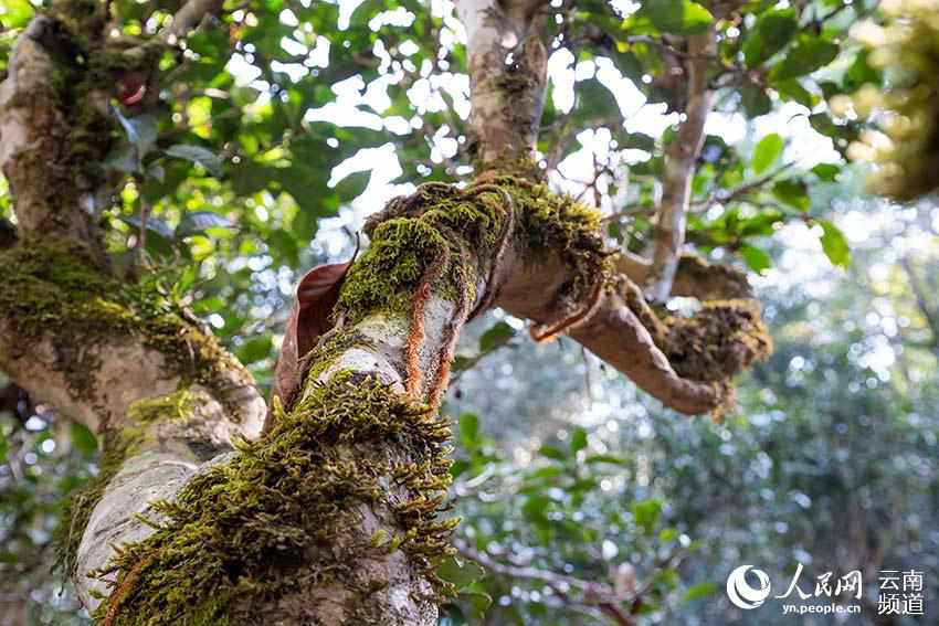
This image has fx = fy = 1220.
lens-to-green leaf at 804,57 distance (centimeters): 120.7
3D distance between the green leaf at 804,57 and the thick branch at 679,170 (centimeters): 16.2
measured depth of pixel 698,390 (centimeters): 116.5
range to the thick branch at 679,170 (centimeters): 124.5
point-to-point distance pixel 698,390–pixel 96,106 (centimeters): 62.2
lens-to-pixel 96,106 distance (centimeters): 113.1
